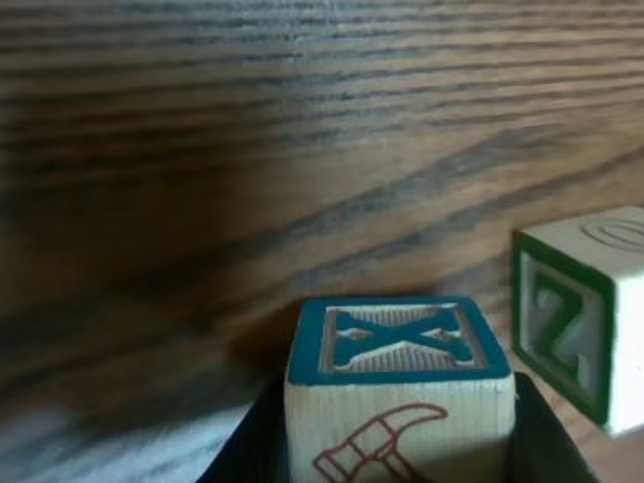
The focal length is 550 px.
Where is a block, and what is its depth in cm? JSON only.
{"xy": [399, 379], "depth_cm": 7.5}
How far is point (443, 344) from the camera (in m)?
0.085
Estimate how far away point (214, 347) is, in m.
0.095
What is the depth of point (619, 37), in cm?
11.0
